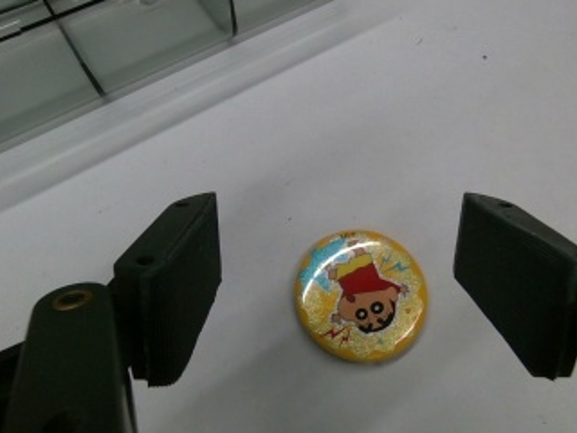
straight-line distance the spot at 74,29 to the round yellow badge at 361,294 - 16.3 cm
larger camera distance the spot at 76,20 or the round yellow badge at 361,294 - the spot at 76,20
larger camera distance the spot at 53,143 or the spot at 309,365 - the spot at 53,143
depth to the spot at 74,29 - 17.2 cm
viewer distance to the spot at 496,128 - 15.0 cm
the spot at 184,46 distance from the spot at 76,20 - 5.2 cm
